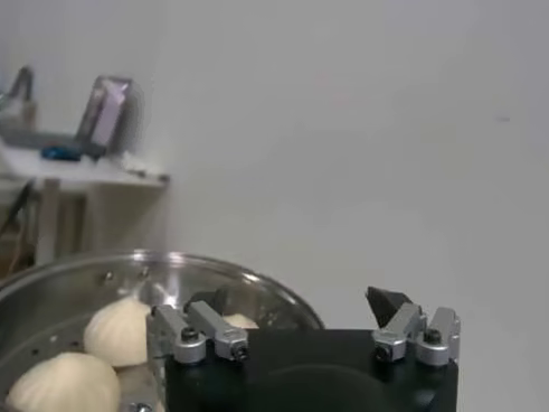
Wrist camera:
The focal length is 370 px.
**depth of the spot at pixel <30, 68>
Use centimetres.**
188.7 cm

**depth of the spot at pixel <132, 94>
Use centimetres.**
120.0 cm

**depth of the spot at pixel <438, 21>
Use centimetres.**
46.9 cm

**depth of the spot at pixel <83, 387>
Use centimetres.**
27.6 cm

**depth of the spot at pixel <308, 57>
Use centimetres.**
64.3 cm

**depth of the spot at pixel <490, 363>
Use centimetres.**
40.5 cm

